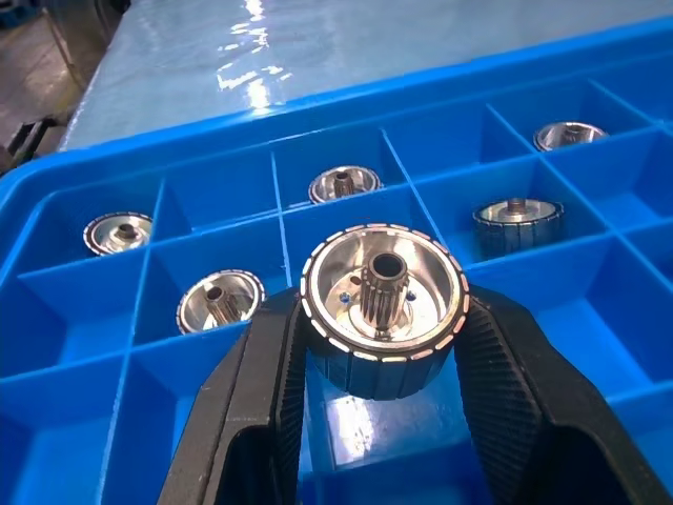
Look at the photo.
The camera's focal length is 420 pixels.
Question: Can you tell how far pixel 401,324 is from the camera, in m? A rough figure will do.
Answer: 0.09

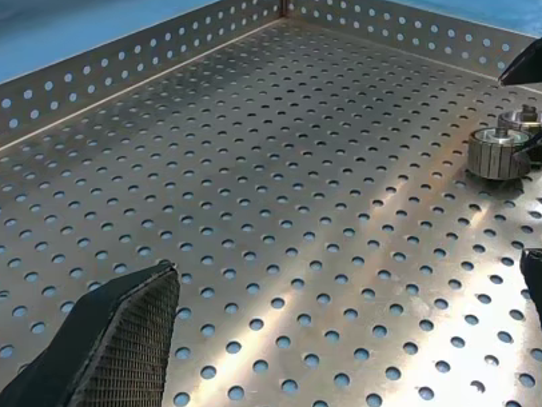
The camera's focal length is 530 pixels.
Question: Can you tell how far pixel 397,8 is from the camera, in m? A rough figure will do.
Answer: 0.43

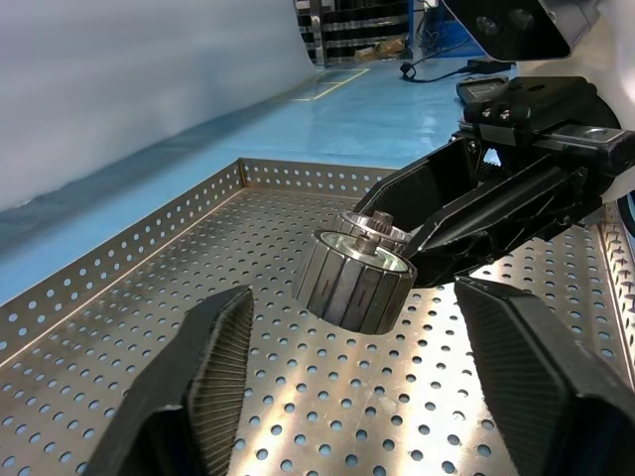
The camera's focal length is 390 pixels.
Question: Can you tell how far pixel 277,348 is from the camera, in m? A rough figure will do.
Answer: 0.27

